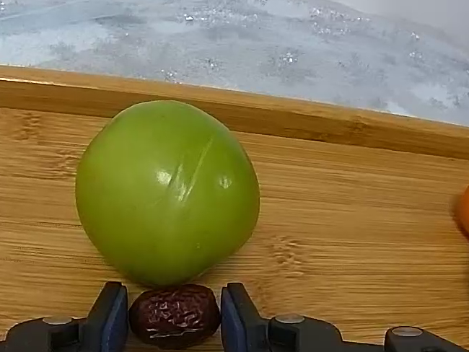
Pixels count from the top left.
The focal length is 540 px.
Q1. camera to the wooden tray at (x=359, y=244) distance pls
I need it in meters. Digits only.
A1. 0.224

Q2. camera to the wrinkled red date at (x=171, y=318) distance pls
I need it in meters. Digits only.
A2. 0.162

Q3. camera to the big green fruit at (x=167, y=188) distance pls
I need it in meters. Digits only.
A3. 0.157

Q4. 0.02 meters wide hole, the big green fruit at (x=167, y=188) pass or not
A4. no

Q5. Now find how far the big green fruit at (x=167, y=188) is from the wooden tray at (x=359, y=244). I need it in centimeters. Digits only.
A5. 11.0

